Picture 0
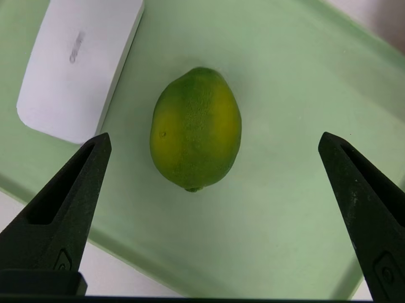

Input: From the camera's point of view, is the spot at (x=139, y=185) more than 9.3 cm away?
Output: Yes
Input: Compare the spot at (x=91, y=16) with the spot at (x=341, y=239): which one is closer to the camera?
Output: spot at (x=91, y=16)
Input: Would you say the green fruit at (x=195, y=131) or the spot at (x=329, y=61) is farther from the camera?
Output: spot at (x=329, y=61)
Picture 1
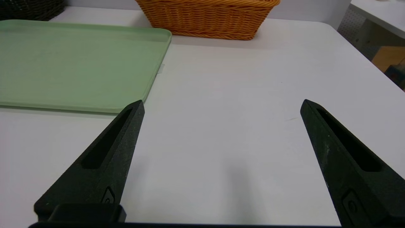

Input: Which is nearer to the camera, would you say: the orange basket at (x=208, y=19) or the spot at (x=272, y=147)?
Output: spot at (x=272, y=147)
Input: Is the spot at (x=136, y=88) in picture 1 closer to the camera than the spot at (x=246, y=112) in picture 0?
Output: No
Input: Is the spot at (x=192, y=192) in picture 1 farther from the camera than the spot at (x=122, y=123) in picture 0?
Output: No
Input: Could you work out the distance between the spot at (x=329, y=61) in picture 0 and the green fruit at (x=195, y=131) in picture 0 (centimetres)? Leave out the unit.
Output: 14.8
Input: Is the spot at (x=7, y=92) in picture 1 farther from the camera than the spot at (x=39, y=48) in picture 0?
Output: Yes
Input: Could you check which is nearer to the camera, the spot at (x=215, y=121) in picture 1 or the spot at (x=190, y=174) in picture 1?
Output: spot at (x=190, y=174) in picture 1
